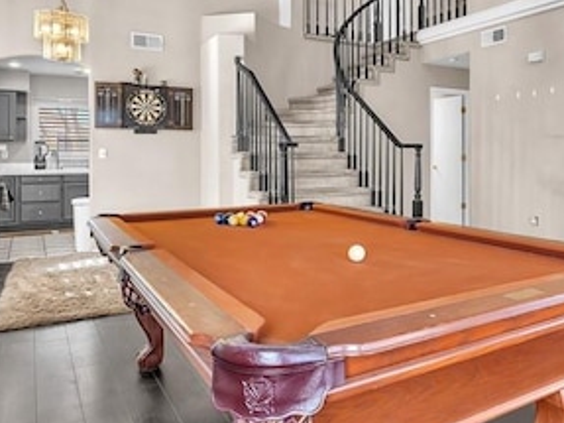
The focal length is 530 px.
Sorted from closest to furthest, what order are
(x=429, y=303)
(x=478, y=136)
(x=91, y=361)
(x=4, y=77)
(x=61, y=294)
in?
(x=429, y=303)
(x=91, y=361)
(x=61, y=294)
(x=478, y=136)
(x=4, y=77)

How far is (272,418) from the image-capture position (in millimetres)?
959

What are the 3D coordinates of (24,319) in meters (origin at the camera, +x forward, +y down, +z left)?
(4.33, 0.73, 1.74)

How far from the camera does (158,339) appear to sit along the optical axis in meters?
3.19

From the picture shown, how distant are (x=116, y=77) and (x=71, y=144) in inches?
173

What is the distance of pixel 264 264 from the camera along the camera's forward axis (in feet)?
6.48

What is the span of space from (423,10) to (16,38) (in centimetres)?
523

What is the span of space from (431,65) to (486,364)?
6.64 meters

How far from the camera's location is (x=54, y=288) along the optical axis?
5.23m

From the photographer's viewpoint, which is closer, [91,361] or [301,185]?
[91,361]

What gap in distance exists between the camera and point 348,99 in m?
6.63

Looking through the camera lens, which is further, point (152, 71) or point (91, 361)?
point (152, 71)

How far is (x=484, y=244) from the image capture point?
2.08 meters

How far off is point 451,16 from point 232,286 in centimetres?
712

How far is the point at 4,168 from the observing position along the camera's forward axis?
9.61m

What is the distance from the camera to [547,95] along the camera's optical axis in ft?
17.1

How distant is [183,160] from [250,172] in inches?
59.0

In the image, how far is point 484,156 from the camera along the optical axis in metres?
6.14

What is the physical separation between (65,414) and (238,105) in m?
4.10

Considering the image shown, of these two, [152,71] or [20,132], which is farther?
[20,132]

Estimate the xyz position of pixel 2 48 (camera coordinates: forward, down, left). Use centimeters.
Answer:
(647, -183, 294)

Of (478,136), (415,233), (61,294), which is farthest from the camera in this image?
(478,136)

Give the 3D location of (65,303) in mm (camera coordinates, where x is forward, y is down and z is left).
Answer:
(4684, 688, 1603)
